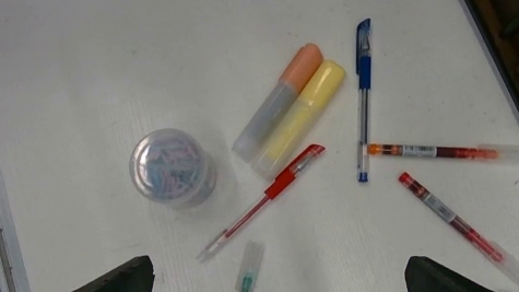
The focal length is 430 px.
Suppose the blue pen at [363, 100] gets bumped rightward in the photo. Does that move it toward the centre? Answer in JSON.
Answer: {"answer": "no"}
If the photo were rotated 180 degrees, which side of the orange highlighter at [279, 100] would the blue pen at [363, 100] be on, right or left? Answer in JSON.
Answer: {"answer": "left"}
